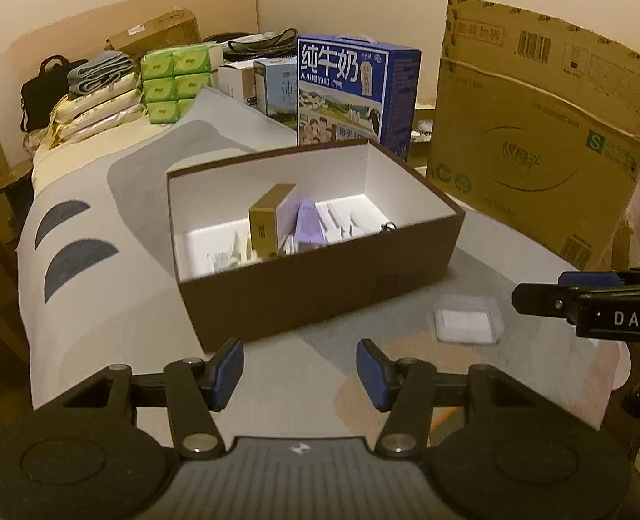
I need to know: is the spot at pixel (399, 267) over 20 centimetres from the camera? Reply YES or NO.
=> YES
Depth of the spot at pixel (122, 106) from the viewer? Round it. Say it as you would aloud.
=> ninety-nine centimetres
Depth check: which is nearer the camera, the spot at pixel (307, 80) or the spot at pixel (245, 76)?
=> the spot at pixel (307, 80)
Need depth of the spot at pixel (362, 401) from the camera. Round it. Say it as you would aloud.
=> thirty-three centimetres
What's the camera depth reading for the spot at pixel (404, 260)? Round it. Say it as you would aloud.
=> thirty-nine centimetres
